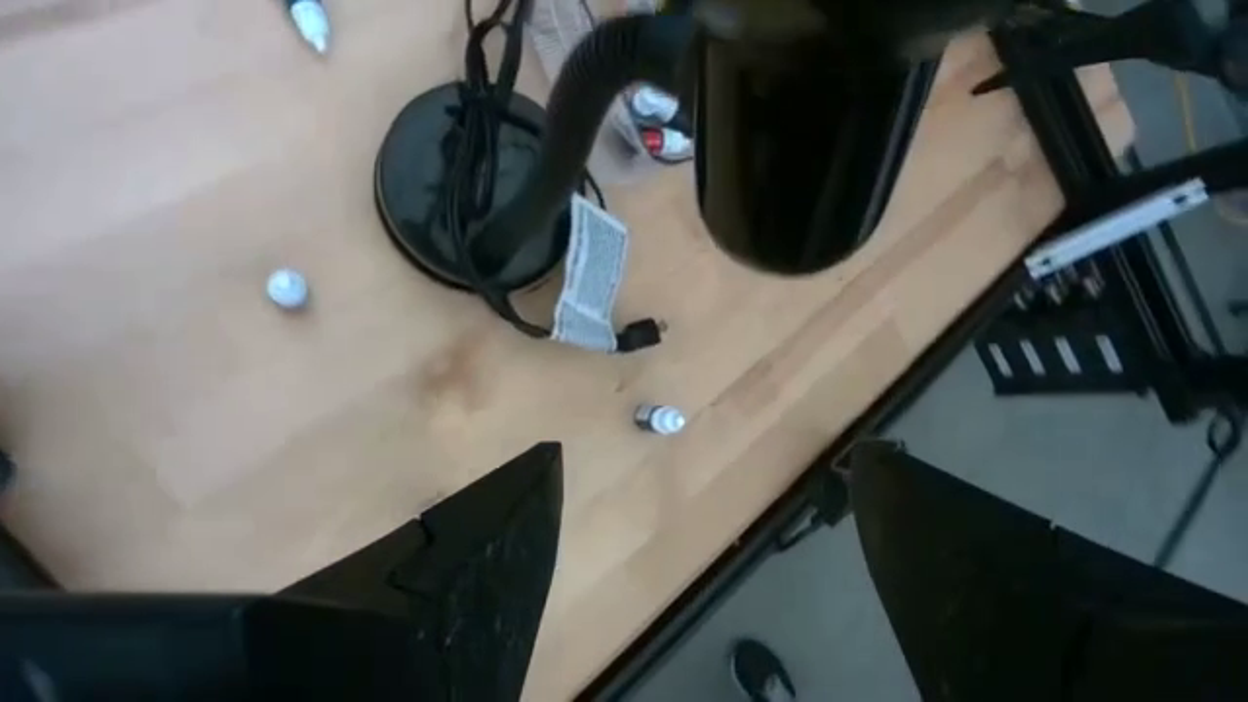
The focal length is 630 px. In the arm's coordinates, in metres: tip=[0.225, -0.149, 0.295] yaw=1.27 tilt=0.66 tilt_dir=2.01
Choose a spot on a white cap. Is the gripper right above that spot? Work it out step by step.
White cap: pixel (287, 285)
Going straight down, the gripper lands at: (392, 427)
Gap right in the picture ≈ -0.059 m
Gap up in the picture ≈ 0.080 m
Picture right, in the arm's axes = (cos(yaw), sin(yaw)) = (cos(1.27), sin(1.27)) = (0.296, 0.955)
Picture up, in the arm's axes = (-sin(yaw), cos(yaw)) = (-0.955, 0.296)
Move = gap right × picture right + gap up × picture up = -0.059 × (0.296, 0.955) + 0.080 × (-0.955, 0.296) = (-0.094, -0.033) m
New position = tip + move = (0.225, -0.149) + (-0.094, -0.033) = (0.131, -0.182) m
Distance to move = √((-0.094)² + (-0.033)²) = 0.100 m
Lined up (within 0.02 m)? 0.100 ≥ 0.02, so no
